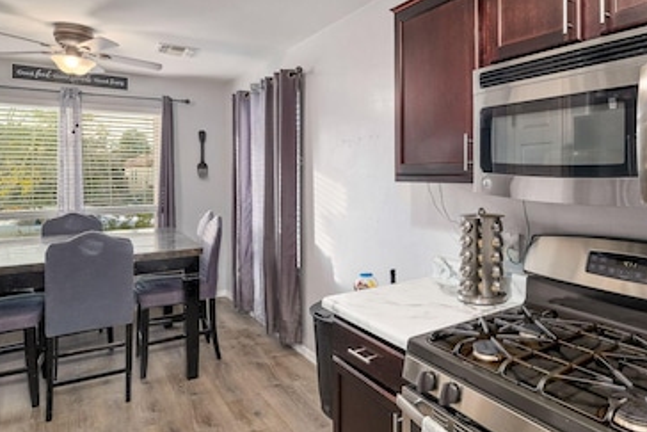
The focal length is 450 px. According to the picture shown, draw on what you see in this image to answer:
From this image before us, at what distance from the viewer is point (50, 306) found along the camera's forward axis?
9.82 ft

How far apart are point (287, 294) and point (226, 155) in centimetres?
235

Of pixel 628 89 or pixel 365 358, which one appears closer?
pixel 628 89

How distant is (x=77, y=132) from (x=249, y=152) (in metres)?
1.69

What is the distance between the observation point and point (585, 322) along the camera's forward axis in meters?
1.38

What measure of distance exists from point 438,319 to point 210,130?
4344mm

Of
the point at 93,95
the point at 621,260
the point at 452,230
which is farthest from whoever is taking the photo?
the point at 93,95

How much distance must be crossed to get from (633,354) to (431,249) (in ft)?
4.00

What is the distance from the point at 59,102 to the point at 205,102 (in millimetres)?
1339

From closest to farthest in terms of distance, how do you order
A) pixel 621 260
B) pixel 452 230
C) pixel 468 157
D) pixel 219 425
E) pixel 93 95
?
pixel 621 260
pixel 468 157
pixel 452 230
pixel 219 425
pixel 93 95

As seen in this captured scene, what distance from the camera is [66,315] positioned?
3036mm

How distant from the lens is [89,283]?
120 inches

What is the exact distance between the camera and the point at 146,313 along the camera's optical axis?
11.6 feet

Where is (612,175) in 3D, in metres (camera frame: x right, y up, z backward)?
(0.74, 0.10, -1.05)

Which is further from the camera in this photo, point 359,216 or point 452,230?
point 359,216

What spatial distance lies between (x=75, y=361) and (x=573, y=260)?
12.3ft

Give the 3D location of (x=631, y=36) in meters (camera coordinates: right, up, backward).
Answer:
(0.77, 0.45, -0.98)

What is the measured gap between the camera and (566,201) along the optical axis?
1.17 metres

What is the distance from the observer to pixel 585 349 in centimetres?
120

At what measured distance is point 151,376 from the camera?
3547mm

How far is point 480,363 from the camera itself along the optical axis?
119 cm

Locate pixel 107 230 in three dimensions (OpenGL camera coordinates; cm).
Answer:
(-209, -10, -498)

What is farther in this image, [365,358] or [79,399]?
[79,399]
